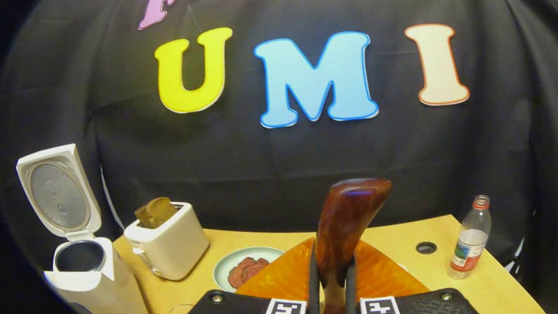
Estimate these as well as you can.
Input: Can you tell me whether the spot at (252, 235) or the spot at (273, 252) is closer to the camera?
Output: The spot at (273, 252)
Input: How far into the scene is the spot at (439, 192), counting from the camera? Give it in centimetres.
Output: 56.0 centimetres
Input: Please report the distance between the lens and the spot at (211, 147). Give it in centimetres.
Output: 73.3 centimetres
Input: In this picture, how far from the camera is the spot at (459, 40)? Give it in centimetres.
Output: 44.1 centimetres
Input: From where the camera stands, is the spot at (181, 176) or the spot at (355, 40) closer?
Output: The spot at (355, 40)
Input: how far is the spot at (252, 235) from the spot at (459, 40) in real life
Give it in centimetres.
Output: 96.7 centimetres
